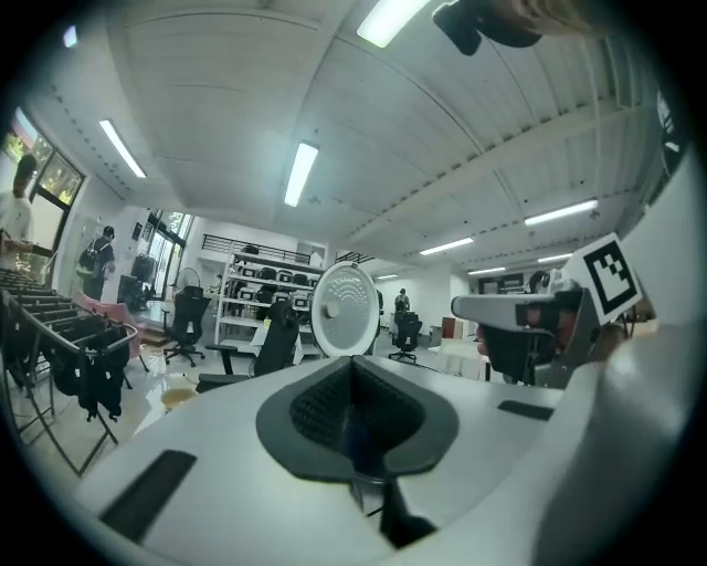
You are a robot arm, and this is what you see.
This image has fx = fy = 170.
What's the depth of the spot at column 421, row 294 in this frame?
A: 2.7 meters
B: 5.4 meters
B
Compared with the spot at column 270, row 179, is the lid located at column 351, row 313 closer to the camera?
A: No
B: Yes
B
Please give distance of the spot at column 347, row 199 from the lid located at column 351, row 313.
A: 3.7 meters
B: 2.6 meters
B
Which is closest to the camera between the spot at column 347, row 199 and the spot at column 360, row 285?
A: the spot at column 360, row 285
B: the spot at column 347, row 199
A
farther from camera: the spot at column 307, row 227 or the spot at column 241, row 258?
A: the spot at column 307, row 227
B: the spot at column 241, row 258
A
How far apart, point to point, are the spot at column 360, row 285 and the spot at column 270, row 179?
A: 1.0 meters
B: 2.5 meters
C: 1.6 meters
B
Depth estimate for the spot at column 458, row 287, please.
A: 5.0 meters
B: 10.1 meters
A
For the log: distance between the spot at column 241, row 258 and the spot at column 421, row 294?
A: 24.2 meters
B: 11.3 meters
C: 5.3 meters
C
